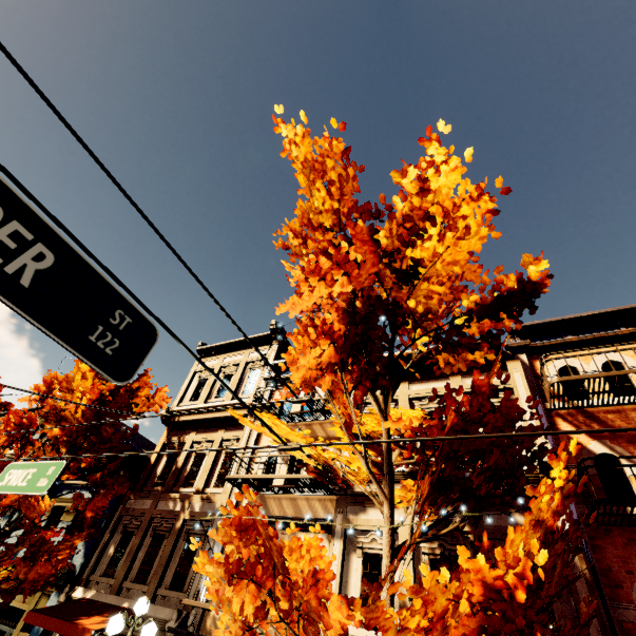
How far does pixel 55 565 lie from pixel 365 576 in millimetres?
8777

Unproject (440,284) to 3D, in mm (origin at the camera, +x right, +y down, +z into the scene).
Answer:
(2218, -619, 6136)

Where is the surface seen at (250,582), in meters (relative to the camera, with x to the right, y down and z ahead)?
(-0.91, 3.58, 4.58)

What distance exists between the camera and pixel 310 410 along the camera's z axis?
11666 millimetres

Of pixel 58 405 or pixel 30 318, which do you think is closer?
pixel 30 318

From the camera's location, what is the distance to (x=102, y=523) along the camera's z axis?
12.5m

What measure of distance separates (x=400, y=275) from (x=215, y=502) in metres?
10.2

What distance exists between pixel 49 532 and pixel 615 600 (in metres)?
15.3

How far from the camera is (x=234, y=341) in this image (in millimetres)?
17264

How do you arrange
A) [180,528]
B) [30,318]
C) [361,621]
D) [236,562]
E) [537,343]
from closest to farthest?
[30,318] → [236,562] → [361,621] → [537,343] → [180,528]

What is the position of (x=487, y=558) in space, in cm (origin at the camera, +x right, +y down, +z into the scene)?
(195, 275, 391)

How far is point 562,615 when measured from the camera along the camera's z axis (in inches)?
163

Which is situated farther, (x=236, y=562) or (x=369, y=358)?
(x=369, y=358)

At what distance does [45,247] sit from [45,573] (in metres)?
12.1

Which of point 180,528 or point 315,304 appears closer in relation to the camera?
point 315,304

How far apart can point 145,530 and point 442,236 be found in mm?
13460

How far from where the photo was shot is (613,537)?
6.83m

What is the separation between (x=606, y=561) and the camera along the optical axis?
6640 millimetres

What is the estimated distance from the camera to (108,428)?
11.3m

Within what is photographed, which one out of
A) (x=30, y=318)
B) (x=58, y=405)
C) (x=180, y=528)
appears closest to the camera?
(x=30, y=318)

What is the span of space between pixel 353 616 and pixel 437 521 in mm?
3233

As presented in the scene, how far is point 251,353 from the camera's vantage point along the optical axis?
16453 mm

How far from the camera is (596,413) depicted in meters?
8.44
